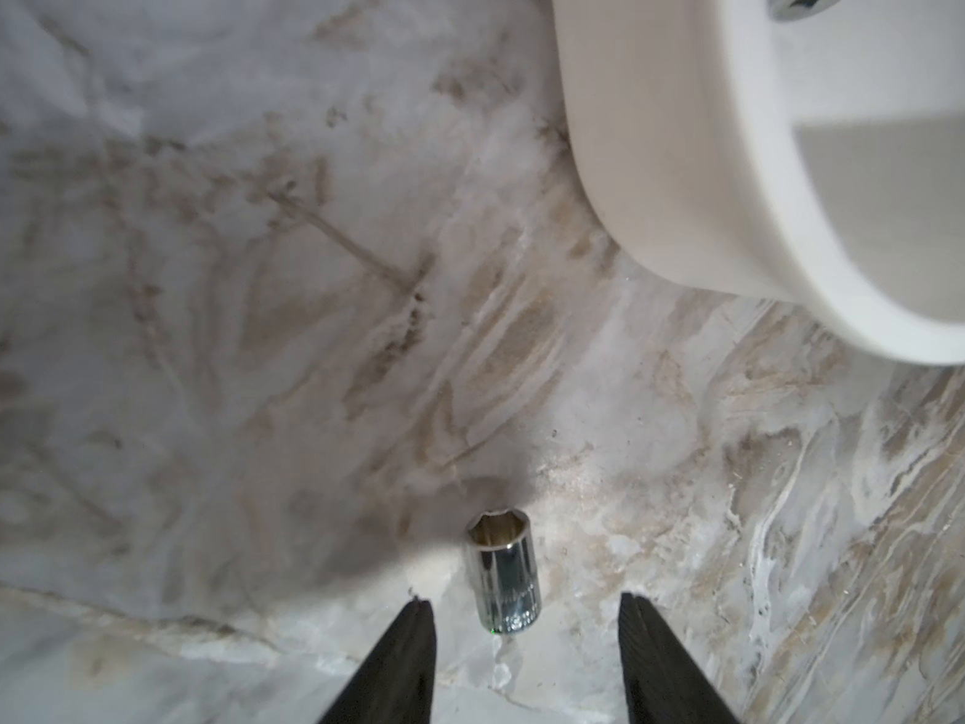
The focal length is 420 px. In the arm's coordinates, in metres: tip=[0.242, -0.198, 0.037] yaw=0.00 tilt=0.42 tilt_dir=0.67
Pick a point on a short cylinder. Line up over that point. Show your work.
Short cylinder: pixel (504, 563)
Going straight down, the gripper lands at: (514, 586)
Error right in the image ≈ -0.003 m
Error up in the image ≈ 0.007 m
Image right, in the arm's axes = (cos(yaw), sin(yaw)) = (cos(0.00), sin(0.00)) = (1.000, 0.000)
Image up, in the arm's axes = (-sin(yaw), cos(yaw)) = (0.000, 1.000)
Move = error right × image right + error up × image up = -0.003 × (1.000, 0.000) + 0.007 × (0.000, 1.000) = (-0.003, 0.007) m
New position = tip + move = (0.242, -0.198) + (-0.003, 0.007) = (0.239, -0.191) m
Length of the move = √((-0.003)² + 0.007²) = 0.008 m
Lined up to begin with (within 0.02 m)? 0.008 < 0.02, so yes
